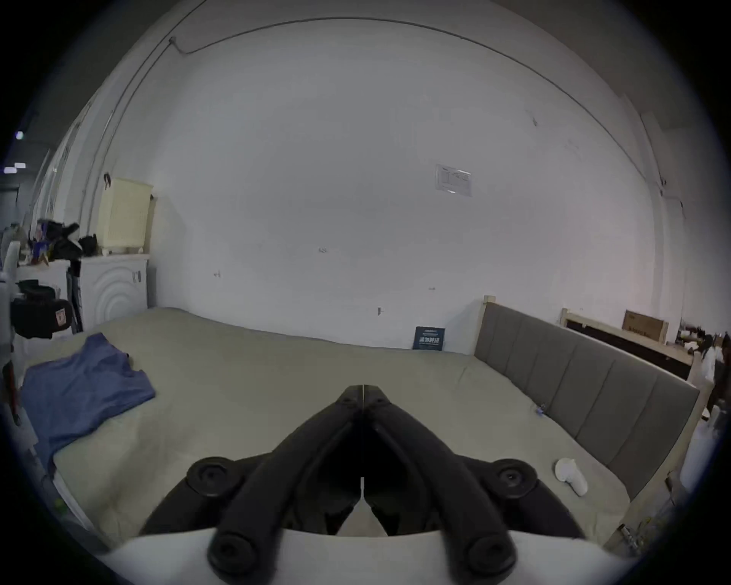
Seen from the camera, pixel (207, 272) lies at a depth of 1.091 m.
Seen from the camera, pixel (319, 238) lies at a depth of 1.090 m.
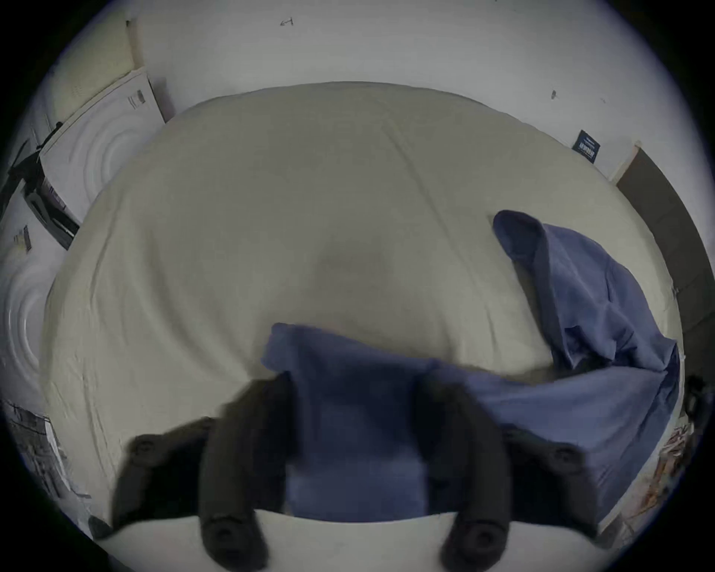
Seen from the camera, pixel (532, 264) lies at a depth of 0.148 m.
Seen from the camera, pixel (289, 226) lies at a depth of 0.160 m.
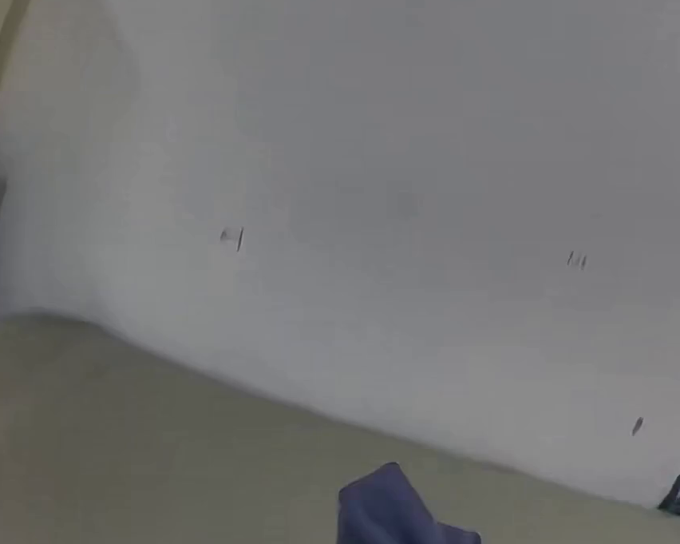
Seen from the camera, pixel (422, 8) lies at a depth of 0.787 m.
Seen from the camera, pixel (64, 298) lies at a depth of 0.952 m.
